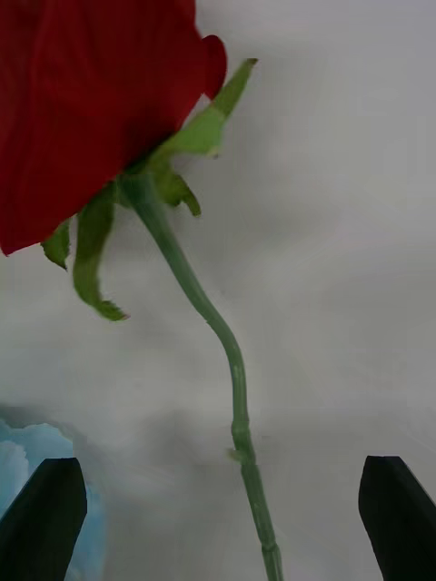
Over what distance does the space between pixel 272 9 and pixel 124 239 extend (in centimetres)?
8.7

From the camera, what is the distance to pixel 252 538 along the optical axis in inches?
6.17

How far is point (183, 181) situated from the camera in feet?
0.401

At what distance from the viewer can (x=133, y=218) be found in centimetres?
12.4

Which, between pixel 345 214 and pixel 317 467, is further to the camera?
pixel 317 467

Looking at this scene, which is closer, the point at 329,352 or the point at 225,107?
the point at 225,107

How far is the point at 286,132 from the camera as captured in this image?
0.391ft

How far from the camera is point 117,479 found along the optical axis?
0.487 ft

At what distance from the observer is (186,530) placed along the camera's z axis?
155 mm

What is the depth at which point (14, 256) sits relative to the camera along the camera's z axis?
0.126 metres

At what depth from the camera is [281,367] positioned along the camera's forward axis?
13.8 cm

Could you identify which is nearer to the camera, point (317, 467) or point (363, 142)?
point (363, 142)

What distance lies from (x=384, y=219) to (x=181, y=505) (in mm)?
142

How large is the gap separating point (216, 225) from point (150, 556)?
148 mm

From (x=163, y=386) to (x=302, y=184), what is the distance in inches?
3.57

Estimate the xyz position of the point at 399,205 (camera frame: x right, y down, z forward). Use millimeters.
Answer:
(66, -30, 125)

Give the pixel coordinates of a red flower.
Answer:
[91,110]

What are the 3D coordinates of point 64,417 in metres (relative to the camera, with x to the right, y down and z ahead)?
(-0.059, 0.050, 0.141)
